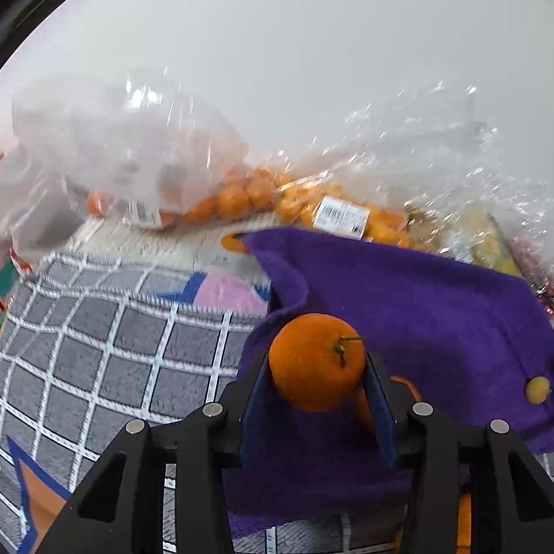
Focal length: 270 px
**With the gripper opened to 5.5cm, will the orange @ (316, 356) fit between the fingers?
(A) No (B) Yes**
(B)

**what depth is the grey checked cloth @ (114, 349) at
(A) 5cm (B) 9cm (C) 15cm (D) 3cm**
(C)

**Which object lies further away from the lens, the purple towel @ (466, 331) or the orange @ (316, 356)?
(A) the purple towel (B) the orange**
(A)

